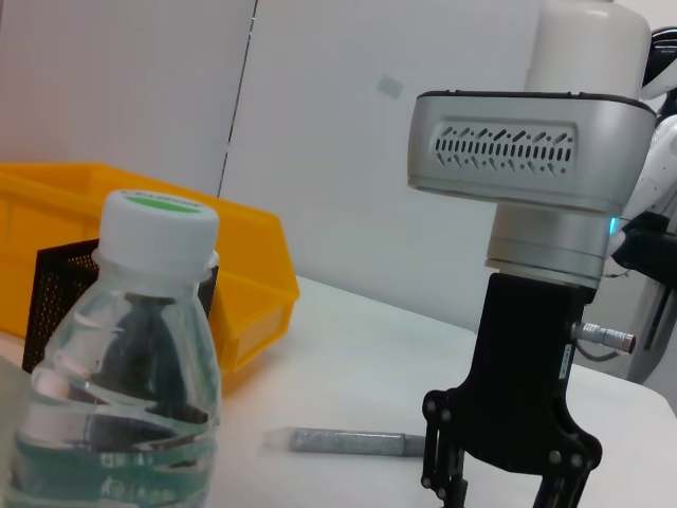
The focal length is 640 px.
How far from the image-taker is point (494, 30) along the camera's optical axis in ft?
2.47

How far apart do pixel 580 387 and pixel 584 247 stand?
1.450 feet

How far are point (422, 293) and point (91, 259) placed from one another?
0.51 m

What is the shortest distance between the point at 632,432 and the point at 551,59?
42.7 cm

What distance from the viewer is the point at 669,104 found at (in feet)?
6.11

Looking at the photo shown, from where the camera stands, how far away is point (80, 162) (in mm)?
593

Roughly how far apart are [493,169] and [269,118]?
2.019 ft

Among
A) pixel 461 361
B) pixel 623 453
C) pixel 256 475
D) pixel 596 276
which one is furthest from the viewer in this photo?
pixel 461 361

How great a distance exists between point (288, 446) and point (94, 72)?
0.38 meters

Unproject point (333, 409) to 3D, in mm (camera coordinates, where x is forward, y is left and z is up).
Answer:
(484, -2, -114)

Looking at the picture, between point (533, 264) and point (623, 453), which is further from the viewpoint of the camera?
point (623, 453)

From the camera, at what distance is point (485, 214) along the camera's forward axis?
0.79m

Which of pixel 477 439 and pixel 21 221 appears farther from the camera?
pixel 21 221

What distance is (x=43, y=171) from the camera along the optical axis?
0.52 metres

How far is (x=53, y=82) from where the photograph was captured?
534 mm

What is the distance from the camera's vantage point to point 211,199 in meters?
0.55

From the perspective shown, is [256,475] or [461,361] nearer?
[256,475]

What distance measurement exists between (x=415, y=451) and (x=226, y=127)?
1.778 ft

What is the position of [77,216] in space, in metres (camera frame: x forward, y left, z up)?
(0.435, 0.170, 0.027)

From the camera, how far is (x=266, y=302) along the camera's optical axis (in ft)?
1.75

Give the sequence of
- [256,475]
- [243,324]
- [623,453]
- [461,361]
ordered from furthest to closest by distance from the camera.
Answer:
[461,361], [623,453], [243,324], [256,475]

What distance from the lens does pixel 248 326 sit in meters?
0.45

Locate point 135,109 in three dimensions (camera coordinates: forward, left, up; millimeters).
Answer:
(650, 196, 148)
